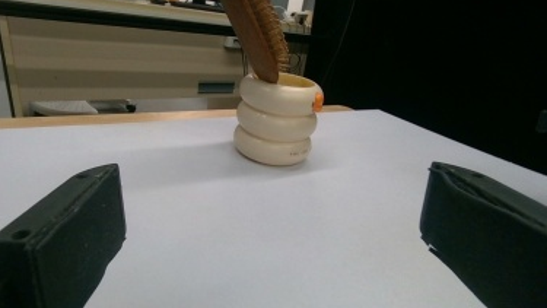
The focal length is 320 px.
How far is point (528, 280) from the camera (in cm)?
6.5
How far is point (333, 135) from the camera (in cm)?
53.8
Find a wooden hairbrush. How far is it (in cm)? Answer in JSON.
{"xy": [247, 5], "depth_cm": 30.4}
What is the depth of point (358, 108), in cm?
169.5
